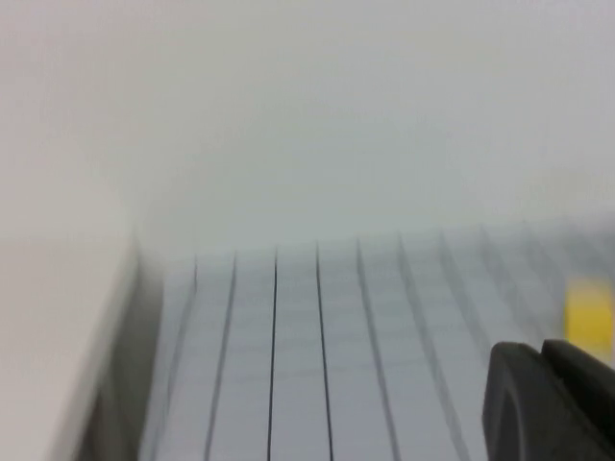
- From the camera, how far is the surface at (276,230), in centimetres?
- 65.1 centimetres
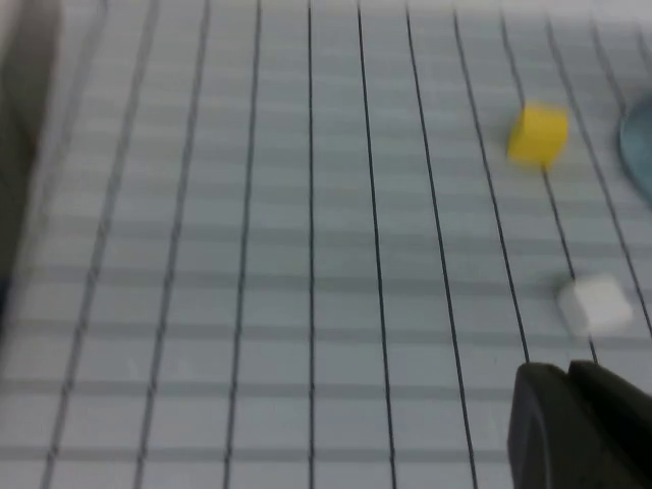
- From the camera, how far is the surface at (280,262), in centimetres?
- 48.7 centimetres
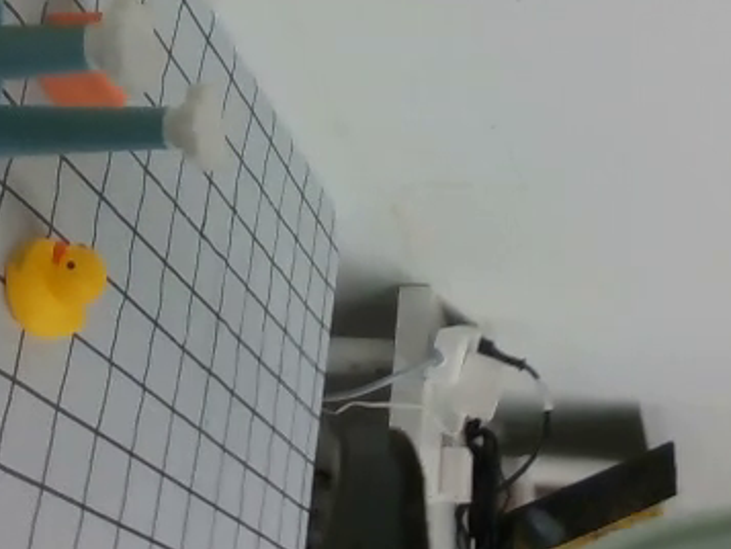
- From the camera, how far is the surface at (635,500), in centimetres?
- 154.6 centimetres
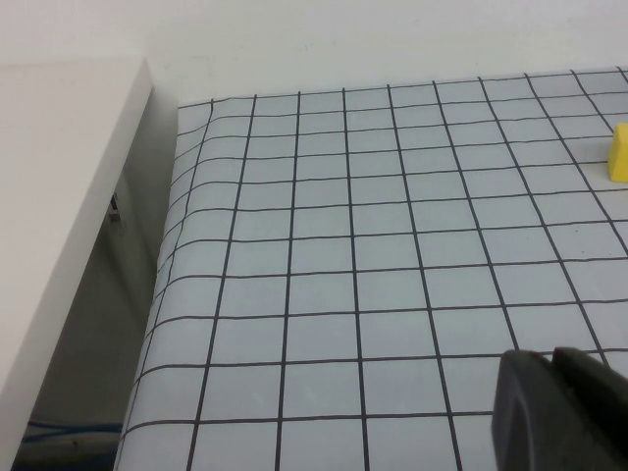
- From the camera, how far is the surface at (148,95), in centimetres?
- 68.2 centimetres
